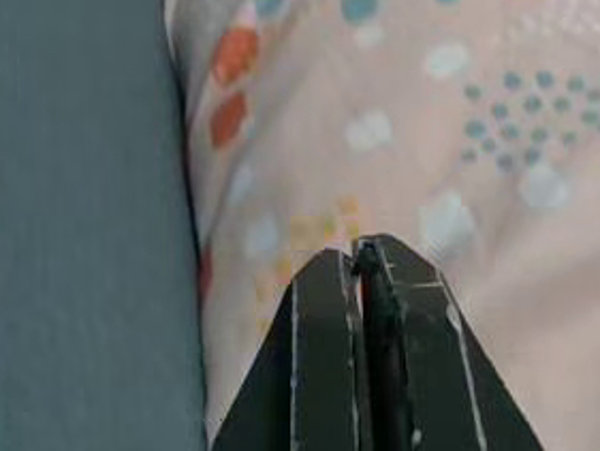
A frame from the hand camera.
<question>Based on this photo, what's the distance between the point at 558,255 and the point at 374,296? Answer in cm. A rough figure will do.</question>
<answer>21</answer>
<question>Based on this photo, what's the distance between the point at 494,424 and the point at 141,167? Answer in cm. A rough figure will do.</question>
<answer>29</answer>
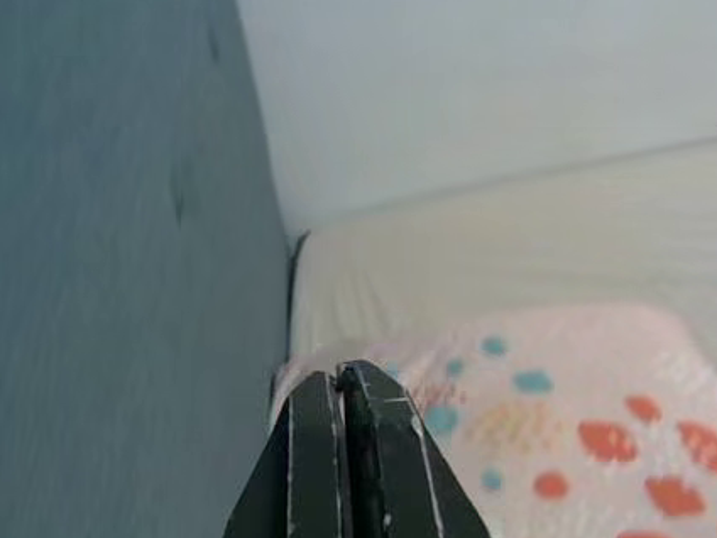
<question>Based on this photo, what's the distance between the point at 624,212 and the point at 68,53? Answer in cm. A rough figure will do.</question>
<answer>73</answer>
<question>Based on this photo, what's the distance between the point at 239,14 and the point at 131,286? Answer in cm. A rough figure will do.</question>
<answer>59</answer>
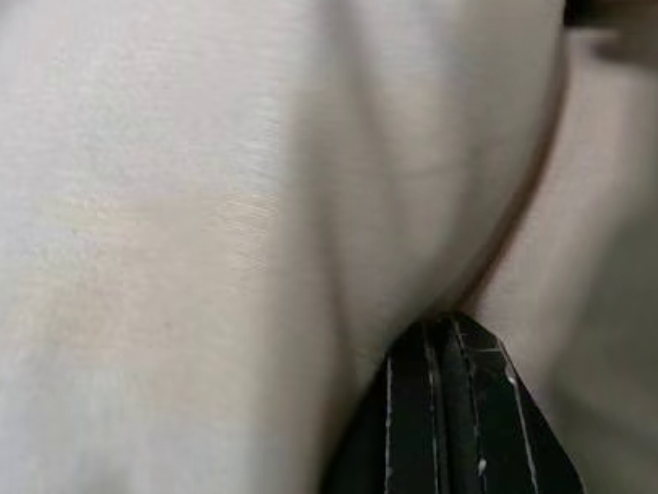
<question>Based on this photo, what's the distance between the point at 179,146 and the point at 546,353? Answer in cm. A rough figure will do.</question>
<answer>6</answer>
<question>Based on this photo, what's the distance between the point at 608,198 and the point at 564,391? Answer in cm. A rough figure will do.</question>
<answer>4</answer>
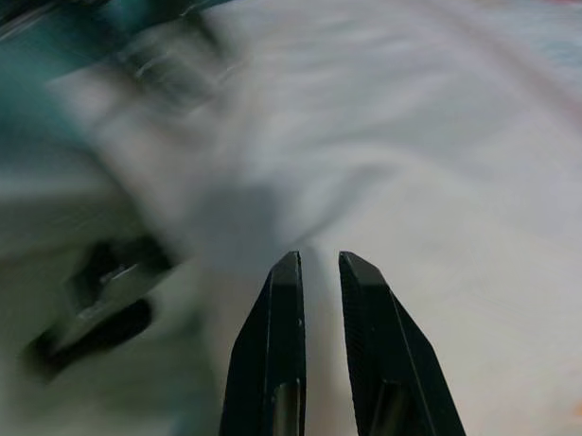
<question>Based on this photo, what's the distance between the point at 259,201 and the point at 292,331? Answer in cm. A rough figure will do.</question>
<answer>12</answer>
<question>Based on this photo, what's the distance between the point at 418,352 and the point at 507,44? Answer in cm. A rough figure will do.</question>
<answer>29</answer>
